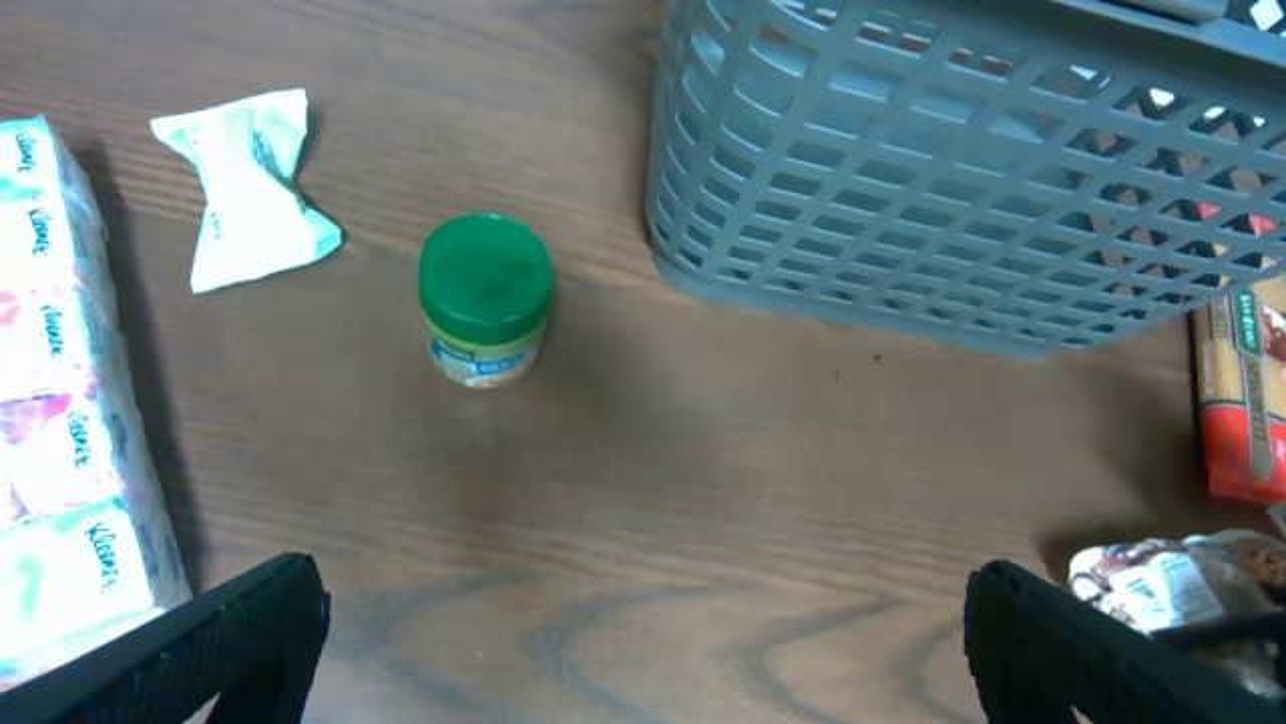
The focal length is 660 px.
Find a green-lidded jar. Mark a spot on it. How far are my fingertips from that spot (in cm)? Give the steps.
Where the fingertips would meet: at (640, 594), depth: about 9.5 cm
Green-lidded jar: at (485, 258), depth: about 32.7 cm
Ahead = object depth - fingertip depth = 32.7 - 9.5 = 23.2 cm
Right of the fingertips: about -8.0 cm
Down from the fingertips: about -8.6 cm
Distance = sqrt(ahead^2 + right^2 + down^2) = sqrt(23.2^2 + (-8.0)^2 + (-8.6)^2) = 26.0 cm
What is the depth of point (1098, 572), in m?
0.404
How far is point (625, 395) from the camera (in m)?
0.403
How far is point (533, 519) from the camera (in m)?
0.358
